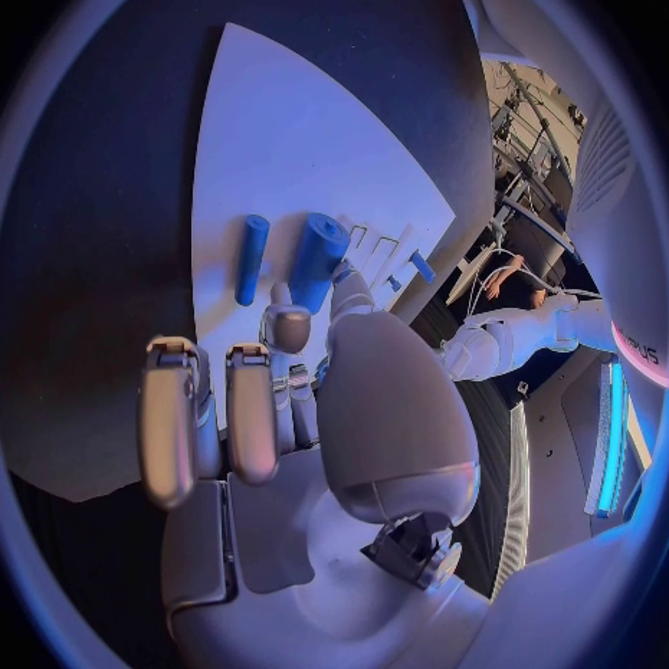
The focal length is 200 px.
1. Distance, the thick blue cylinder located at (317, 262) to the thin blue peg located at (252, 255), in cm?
4.5cm
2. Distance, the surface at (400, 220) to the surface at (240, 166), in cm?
18.0cm
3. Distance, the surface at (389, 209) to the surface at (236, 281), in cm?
15.1cm
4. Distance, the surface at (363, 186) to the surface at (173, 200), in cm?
13.0cm
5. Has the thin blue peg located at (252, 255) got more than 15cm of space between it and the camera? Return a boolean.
false
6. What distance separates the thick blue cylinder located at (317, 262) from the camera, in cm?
13.0cm
